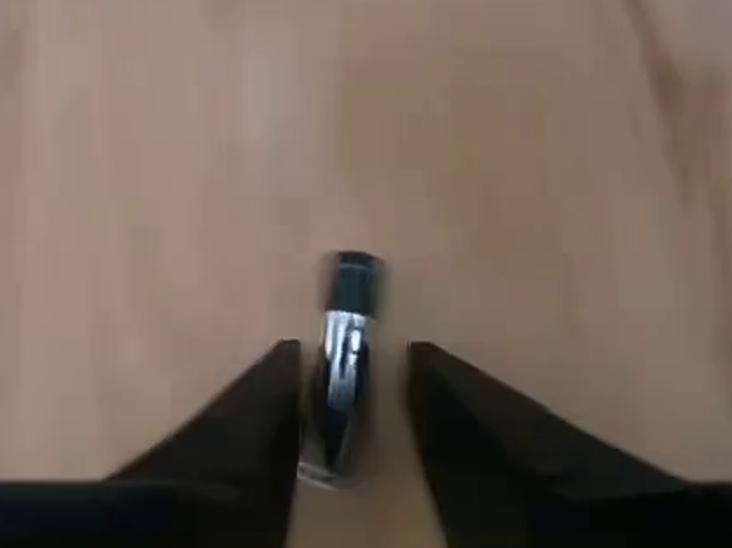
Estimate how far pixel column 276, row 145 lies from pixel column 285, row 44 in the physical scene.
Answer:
2.4 centimeters
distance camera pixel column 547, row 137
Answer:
11.4 centimeters
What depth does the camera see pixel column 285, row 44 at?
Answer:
12.4 centimeters
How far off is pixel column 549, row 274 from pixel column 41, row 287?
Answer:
10.4 centimeters
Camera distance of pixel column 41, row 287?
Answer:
11.6 centimeters
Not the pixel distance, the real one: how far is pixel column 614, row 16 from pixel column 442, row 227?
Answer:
5.7 centimeters
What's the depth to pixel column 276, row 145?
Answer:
11.8 centimeters
